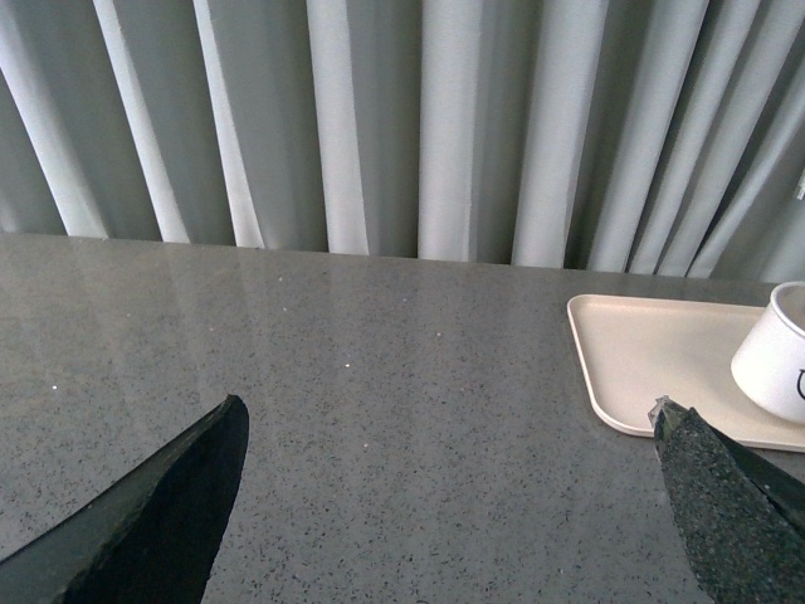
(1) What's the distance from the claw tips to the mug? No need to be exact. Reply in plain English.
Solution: Close to 411 mm.
